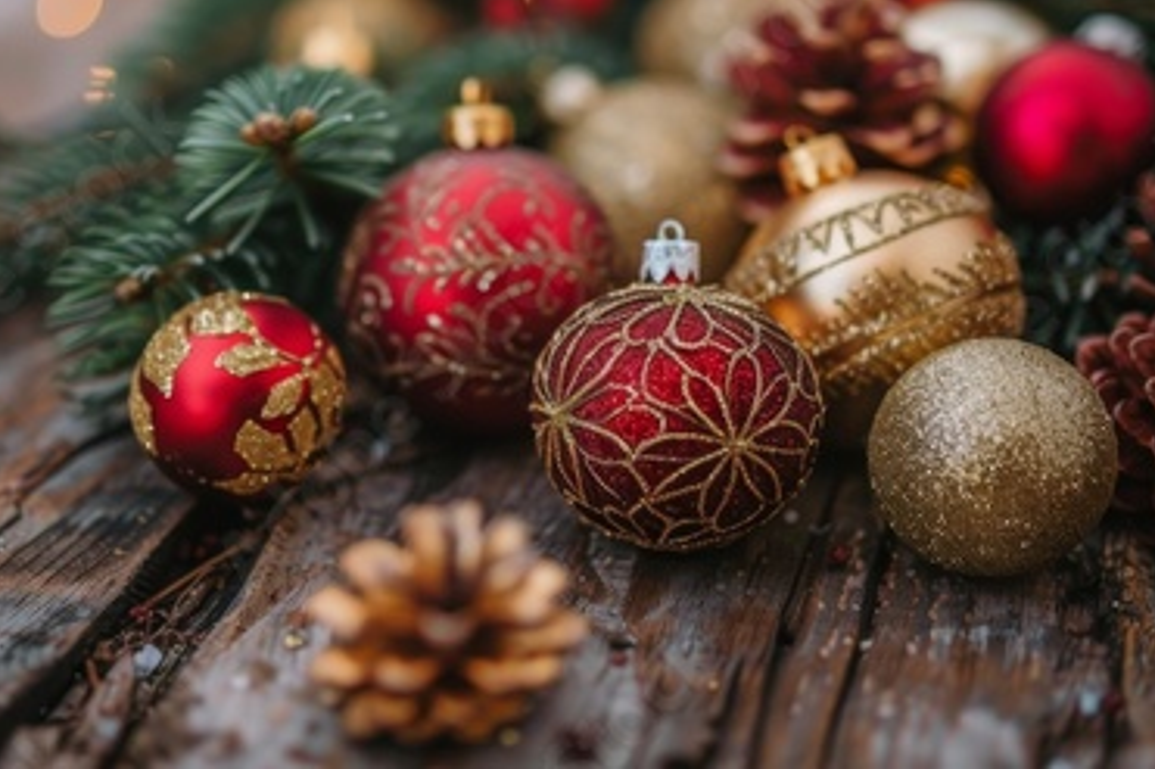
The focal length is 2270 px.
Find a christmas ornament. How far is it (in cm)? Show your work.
Position in the image: (471, 272)
Edges: (428, 415), (509, 110)
Size in pixels = √((509 - 428)² + (415 - 110)²) = 316 px
Real size ≈ 7.8 cm
Distance = focal length × real size / size in pixels = 2270 × 7.8 / 316 = 56.0 cm
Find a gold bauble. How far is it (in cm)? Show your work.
Position in the image: (876, 275)
Edges: (754, 231), (1022, 325)
Size in pixels = √((1022 - 754)² + (325 - 231)²) = 284 px
Real size ≈ 6.8 cm
Distance = focal length × real size / size in pixels = 2270 × 6.8 / 284 = 54.4 cm
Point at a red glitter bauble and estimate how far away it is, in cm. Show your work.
Position in the image: (677, 415)
Edges: (533, 390), (817, 443)
Size in pixels = √((817 - 533)² + (443 - 390)²) = 289 px
Real size ≈ 6.3 cm
Distance = focal length × real size / size in pixels = 2270 × 6.3 / 289 = 49.5 cm
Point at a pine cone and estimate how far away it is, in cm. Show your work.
Position in the image: (443, 627)
Edges: (319, 683), (561, 571)
Size in pixels = √((561 - 319)² + (683 - 571)²) = 267 px
Real size ≈ 5.3 cm
Distance = focal length × real size / size in pixels = 2270 × 5.3 / 267 = 45.1 cm
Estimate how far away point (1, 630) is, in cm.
50.0
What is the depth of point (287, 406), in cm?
53.2
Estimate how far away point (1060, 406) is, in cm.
49.0
